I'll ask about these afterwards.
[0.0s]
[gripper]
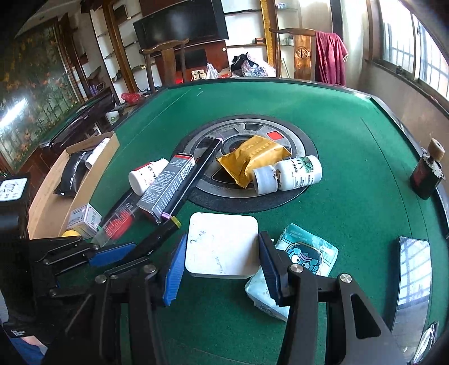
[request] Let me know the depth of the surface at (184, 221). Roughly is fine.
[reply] 192 mm.
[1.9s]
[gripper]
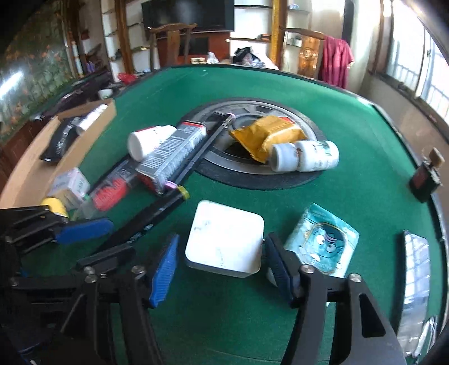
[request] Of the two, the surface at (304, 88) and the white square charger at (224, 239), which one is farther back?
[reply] The surface at (304, 88).
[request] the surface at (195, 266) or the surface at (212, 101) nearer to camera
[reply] The surface at (195, 266).
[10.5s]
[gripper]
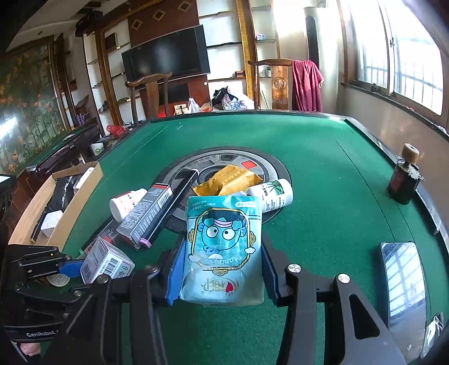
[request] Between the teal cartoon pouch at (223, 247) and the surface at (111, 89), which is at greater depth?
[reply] The surface at (111, 89).
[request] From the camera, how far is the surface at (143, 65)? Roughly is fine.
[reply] 1690 mm.
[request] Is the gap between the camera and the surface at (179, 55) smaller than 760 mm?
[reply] No.
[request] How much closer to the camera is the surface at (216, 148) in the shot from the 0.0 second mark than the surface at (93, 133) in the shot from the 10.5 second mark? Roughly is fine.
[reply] 1136 mm.
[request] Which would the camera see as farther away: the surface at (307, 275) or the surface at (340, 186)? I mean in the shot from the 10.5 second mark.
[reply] The surface at (340, 186).
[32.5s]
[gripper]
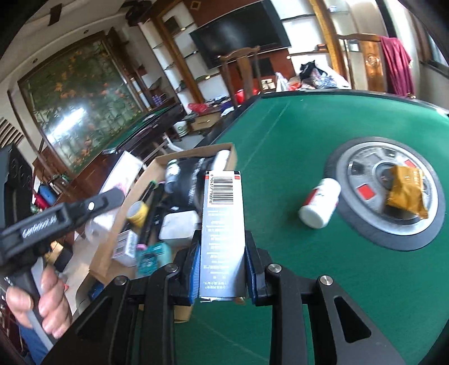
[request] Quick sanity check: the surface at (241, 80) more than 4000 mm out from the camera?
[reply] No.
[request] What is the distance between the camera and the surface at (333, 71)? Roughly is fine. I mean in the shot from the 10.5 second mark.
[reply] 1178 mm.
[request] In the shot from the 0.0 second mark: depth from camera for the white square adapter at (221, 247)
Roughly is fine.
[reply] 111 mm.
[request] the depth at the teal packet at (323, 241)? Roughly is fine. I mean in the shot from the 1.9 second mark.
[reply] 115 mm.
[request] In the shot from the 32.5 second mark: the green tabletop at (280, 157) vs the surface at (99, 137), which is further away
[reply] The surface at (99, 137).
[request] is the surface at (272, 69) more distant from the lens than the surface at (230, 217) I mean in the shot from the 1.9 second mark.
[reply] Yes.
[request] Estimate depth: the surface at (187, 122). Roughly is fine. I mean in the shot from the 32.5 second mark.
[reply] 2828 mm.
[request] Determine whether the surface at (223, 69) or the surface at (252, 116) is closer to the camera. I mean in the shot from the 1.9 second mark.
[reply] The surface at (252, 116).
